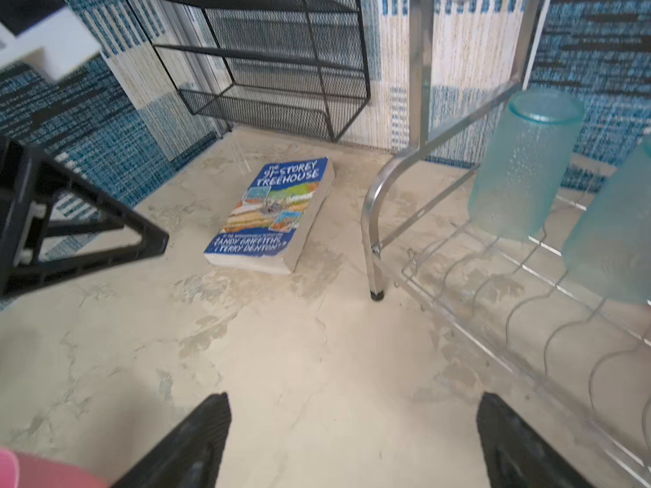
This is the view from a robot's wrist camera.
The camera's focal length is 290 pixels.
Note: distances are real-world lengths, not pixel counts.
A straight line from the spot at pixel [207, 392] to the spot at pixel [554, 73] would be twenty-one inches long.
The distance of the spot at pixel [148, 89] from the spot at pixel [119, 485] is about twenty-eight inches.
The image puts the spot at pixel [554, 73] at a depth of fourteen inches.
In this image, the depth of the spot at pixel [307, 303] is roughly fourteen inches.
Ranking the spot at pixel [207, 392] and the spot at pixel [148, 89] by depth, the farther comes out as the spot at pixel [148, 89].
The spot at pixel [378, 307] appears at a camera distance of thirteen inches.
